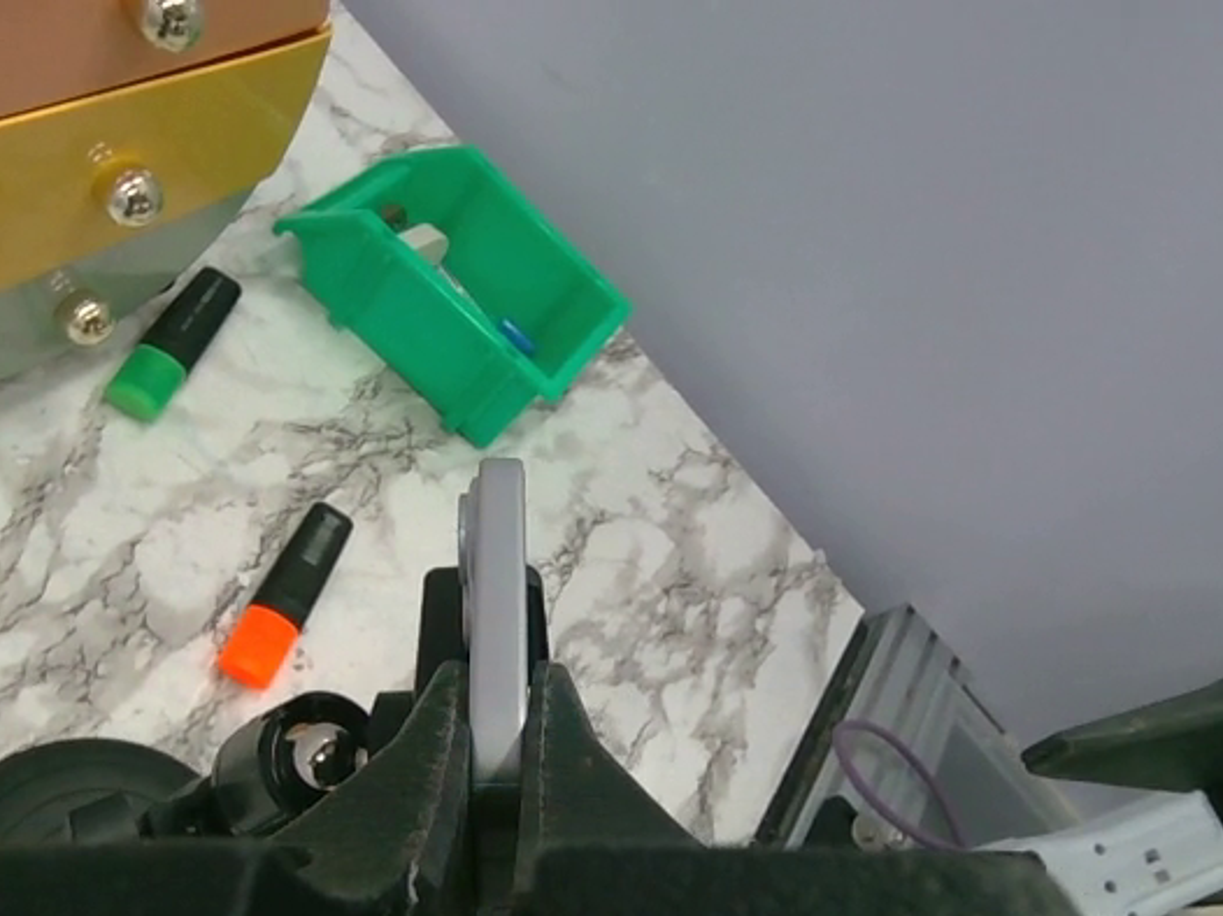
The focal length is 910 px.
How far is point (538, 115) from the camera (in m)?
0.675
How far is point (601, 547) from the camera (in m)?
0.588
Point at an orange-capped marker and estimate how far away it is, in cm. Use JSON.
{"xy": [268, 628], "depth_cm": 42.1}
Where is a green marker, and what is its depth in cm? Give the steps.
Location: (159, 366)
Edges: (149, 326), (196, 359)
Span in pixels = √((196 - 149)² + (359 - 326)²) = 57 px
Physical span ≈ 2.7 cm
Depth = focal length · physical span / span in pixels = 910 · 2.7 / 57 = 43.1 cm
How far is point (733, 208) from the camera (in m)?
0.639
